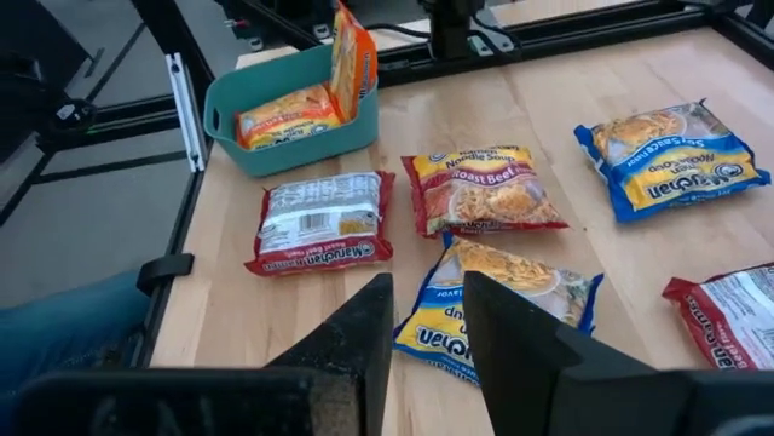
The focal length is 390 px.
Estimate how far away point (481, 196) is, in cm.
36.0
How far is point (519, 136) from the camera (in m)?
0.464
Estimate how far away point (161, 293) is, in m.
0.401
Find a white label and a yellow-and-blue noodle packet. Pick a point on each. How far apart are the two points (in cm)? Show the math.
White label: at (323, 210), depth ≈ 38.2 cm
Yellow-and-blue noodle packet: at (673, 161), depth ≈ 36.7 cm
Offset across the image ≈ 33.6 cm
Depth offset = 38.2 - 36.7 = 1.5 cm
Straight-line distance = √(offset across the image² + depth offset²) = √(33.6² + 1.5²) = 33.6 cm
